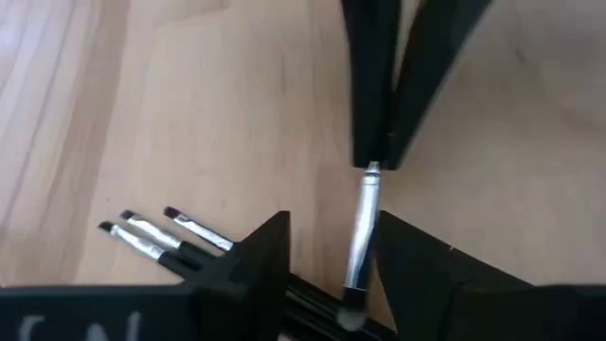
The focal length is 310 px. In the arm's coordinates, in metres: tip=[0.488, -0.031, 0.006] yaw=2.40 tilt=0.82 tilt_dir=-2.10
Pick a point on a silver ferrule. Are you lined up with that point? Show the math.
Silver ferrule: pixel (372, 172)
Going straight down, the gripper lands at: (336, 232)
Offset right in the picture ~ 0.015 m
Offset up in the picture ~ 0.013 m
Picture right, in the arm's axes = (cos(yaw), sin(yaw)) = (cos(2.40), sin(2.40)) = (-0.737, 0.675)
Picture up, in the arm's axes = (-sin(yaw), cos(yaw)) = (-0.675, -0.737)
Move = offset right * picture right + offset up * picture up = 0.015 * (-0.737, 0.675) + 0.013 * (-0.675, -0.737) = (-0.020, 0.001) m
New position = tip + move = (0.488, -0.031) + (-0.020, 0.001) = (0.468, -0.030) m
Length of the move = sqrt((-0.020)**2 + 0.001**2) = 0.02002 m
Lined up (within 0.02 m)? 0.02002 >= 0.02, so no
